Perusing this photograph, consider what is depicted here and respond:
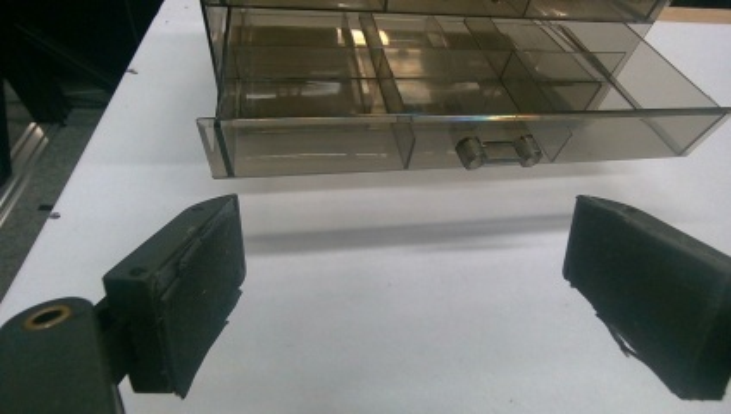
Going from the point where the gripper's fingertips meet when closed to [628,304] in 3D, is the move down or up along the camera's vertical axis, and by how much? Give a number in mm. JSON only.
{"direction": "down", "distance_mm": 18}

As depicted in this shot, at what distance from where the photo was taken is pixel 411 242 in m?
0.181

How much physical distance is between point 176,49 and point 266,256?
0.654 ft

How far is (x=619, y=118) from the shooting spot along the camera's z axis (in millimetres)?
157

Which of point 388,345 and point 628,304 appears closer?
point 628,304

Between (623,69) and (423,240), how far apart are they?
160 mm

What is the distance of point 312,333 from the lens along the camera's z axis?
147 mm

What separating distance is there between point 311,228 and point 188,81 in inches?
5.90

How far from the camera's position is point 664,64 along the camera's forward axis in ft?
0.633

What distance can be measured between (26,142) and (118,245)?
1.288m

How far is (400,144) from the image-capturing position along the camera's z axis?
15.2 cm

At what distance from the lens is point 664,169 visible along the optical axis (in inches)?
9.33

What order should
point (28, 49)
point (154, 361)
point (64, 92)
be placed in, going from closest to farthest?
1. point (154, 361)
2. point (28, 49)
3. point (64, 92)

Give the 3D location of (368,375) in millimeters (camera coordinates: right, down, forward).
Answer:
(1, 62, 139)

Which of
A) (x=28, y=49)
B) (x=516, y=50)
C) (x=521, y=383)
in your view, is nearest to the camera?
(x=521, y=383)

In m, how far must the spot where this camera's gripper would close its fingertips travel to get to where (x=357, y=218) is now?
0.077

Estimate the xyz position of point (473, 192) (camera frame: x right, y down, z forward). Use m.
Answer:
(0.059, -0.008, 0.207)

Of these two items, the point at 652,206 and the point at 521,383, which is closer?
the point at 521,383

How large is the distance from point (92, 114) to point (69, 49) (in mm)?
219

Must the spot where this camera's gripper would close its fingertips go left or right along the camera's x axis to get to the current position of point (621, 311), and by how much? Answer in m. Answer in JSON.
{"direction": "right", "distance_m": 0.045}

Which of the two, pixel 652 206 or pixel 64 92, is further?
pixel 64 92

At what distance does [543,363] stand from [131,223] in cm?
18.9

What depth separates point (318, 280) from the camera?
163 millimetres

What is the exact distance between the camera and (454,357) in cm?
14.6

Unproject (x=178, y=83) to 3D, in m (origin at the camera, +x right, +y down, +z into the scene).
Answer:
(-0.125, -0.082, 0.247)

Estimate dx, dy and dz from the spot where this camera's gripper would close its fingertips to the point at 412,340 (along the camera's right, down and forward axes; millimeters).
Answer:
(9, 51, 38)

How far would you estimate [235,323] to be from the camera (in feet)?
0.483
